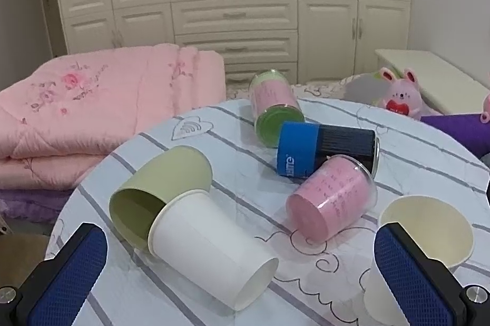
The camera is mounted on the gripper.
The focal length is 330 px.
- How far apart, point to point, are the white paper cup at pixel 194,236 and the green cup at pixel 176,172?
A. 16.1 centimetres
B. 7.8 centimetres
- B.
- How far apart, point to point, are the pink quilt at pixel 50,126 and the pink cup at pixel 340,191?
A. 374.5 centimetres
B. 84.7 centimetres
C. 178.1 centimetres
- B.
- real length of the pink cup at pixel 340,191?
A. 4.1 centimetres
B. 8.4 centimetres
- B.
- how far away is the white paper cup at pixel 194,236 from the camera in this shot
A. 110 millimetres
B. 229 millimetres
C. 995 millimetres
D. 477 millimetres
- B.
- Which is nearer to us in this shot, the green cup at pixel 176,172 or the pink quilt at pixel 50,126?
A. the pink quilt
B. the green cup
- B.
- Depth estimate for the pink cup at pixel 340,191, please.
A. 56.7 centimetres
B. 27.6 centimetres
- B.
